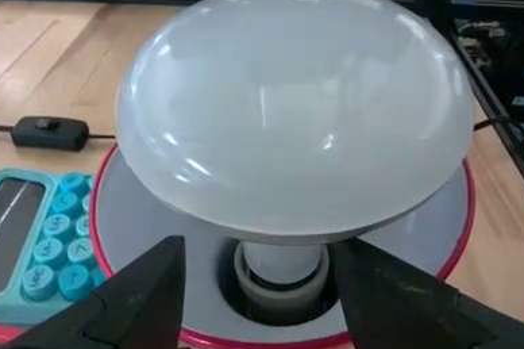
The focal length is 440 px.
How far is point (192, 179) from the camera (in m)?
0.10
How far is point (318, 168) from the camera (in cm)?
9.9
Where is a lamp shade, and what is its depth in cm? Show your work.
Location: (295, 104)
Edges: (118, 112), (472, 112)
Apparent size = 472 − 118 = 354 px
True size ≈ 8.9 cm
Distance from the camera = focal length × true size / apparent size = 440 × 8.9 / 354 = 11.1 cm
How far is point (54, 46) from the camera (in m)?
0.51
